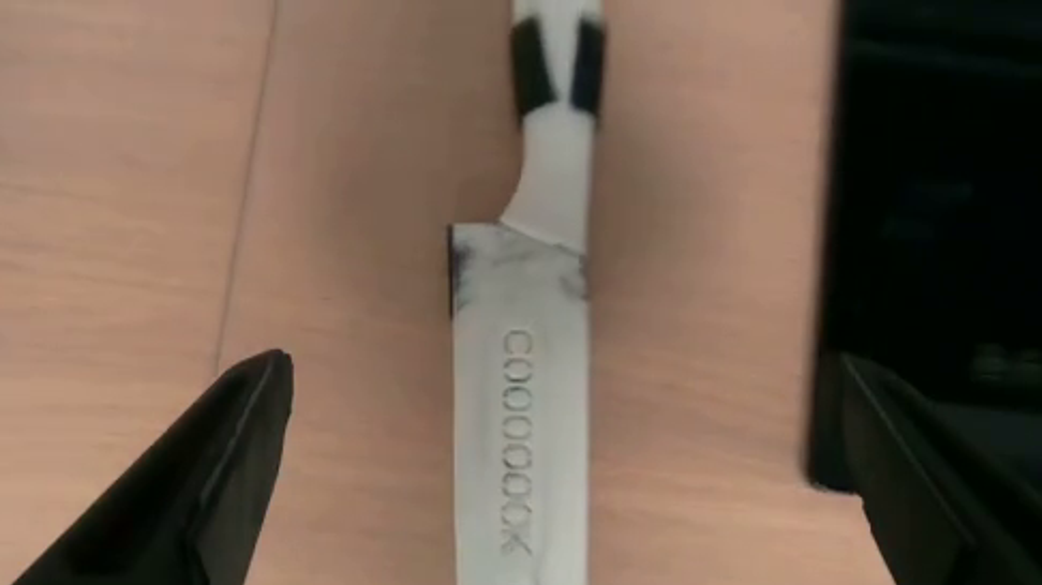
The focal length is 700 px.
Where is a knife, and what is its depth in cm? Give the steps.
Pixel: (517, 258)
Endpoints: (455, 365), (588, 370)
Span in the image = sqrt((588 - 455)**2 + (370 - 365)**2) = 133 px
True span ~ 4.5 cm
Depth = focal length * true span / span in the image = 700 * 4.5 / 133 = 23.7 cm
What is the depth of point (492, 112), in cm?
25.9
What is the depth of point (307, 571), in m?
0.23
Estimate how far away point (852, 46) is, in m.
0.26
